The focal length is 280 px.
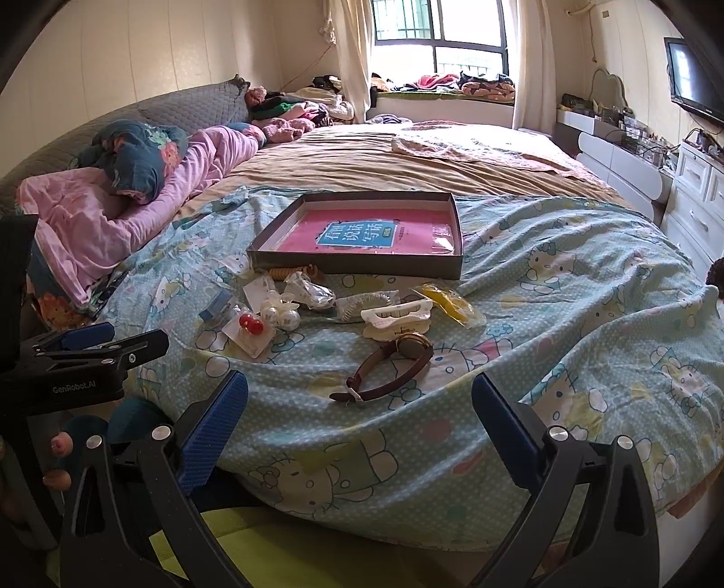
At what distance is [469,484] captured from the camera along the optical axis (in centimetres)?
15.7

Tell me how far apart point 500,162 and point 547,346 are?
0.756m

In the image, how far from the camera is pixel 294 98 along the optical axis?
5.994ft

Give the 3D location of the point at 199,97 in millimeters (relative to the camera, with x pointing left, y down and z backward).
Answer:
(1130, -1413, -1331)

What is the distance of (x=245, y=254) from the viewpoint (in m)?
0.446

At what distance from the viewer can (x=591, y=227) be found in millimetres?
381

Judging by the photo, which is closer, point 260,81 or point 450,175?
point 450,175

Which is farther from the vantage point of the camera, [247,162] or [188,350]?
[247,162]

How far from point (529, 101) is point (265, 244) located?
288.7cm

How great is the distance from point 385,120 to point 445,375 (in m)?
2.640

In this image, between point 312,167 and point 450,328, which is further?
point 312,167

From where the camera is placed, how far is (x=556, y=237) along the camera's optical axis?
13.85 inches

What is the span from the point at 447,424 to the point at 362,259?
217mm

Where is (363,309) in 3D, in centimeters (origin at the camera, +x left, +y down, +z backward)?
(-0.4, 1.2, -30.3)

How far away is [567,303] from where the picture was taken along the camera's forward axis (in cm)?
27.6

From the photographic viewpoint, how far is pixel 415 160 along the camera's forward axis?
78.4 cm

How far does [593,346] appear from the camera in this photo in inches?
8.54

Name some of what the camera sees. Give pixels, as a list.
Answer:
- window (444, 40)
